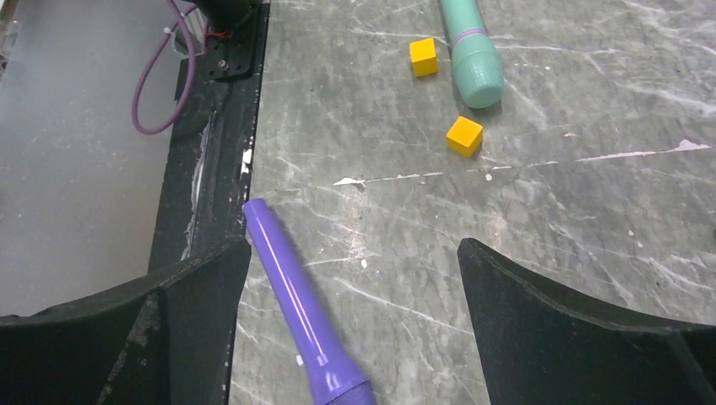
For alignment with the teal microphone at column 475, row 58, would you move the gripper left or right? right
For alignment with the purple microphone at column 339, row 383, would you move the gripper left or right? left
How far ahead of the fingertips is the teal microphone at column 475, row 58, measured along the gripper's pointing direction? Roughly is fine. Say it as you would aloud. twenty-four centimetres
Tell me the distance from the camera to the purple microphone at column 339, row 383. Roughly is fine. Say it as you would aloud. twenty-eight centimetres
